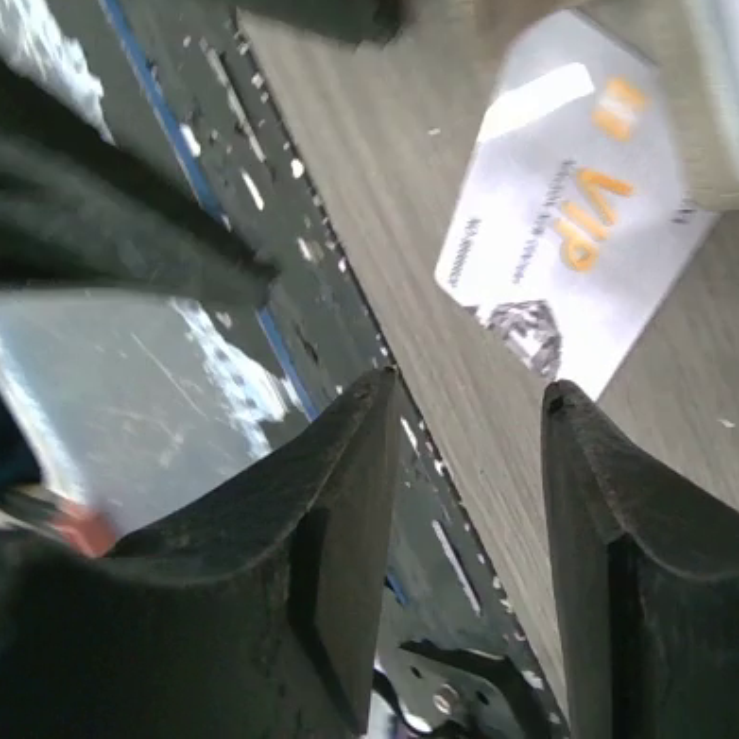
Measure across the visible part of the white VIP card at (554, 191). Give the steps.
Real size ~ 5.4 cm
Endpoints: (478, 140), (680, 275)
Apparent size = sqrt((680 - 478)**2 + (275 - 140)**2) = 243 px
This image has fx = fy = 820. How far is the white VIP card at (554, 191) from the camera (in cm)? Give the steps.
Depth = focal length * real size / apparent size = 820 * 5.4 / 243 = 18.2 cm
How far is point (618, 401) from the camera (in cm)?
19.0
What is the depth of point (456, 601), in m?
0.289
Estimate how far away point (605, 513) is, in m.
0.085
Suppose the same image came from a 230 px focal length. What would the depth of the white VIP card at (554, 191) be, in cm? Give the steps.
Depth = focal length * real size / apparent size = 230 * 5.4 / 243 = 5.1 cm
